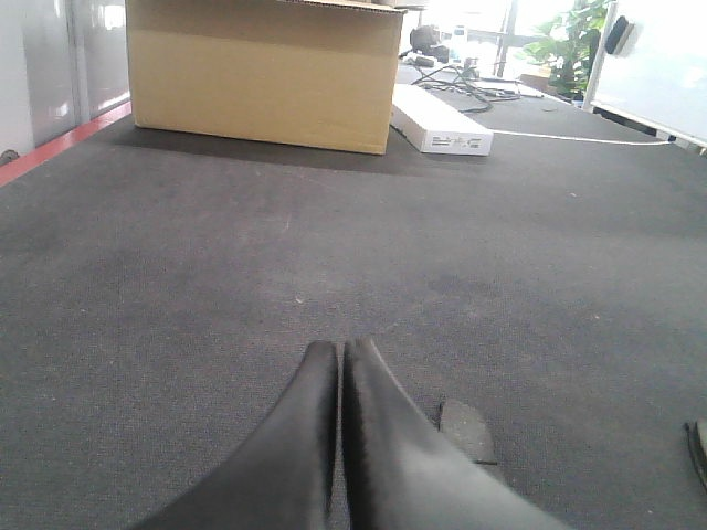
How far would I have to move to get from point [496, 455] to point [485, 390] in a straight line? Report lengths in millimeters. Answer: around 63 mm
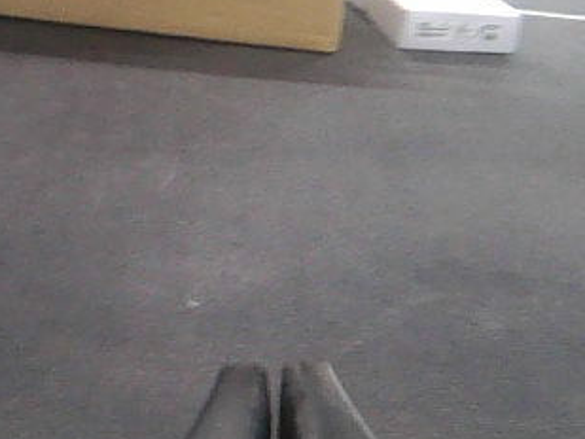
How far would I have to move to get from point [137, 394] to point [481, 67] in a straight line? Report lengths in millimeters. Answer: around 703 mm
